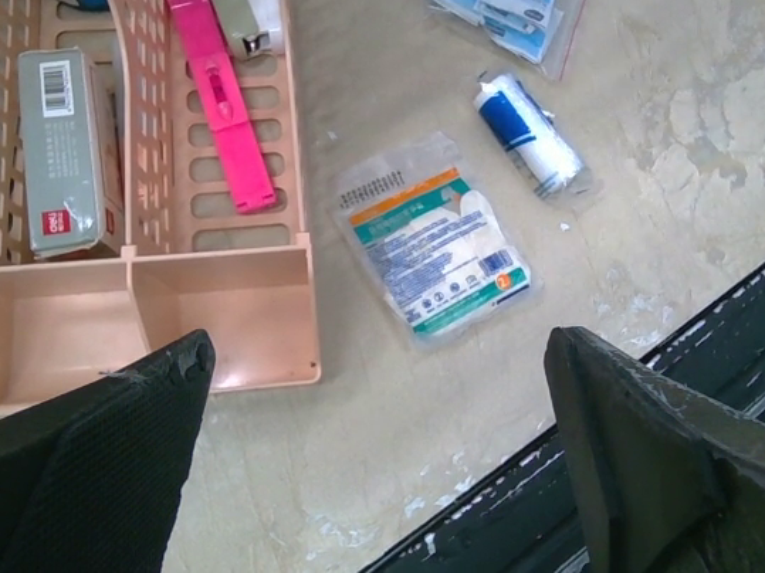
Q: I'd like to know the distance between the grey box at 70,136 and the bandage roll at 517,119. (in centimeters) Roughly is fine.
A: 26 cm.
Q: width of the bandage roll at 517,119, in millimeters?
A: 34 mm.
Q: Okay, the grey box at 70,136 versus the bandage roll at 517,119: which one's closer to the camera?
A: The grey box.
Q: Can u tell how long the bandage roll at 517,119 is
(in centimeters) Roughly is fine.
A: 8 cm.
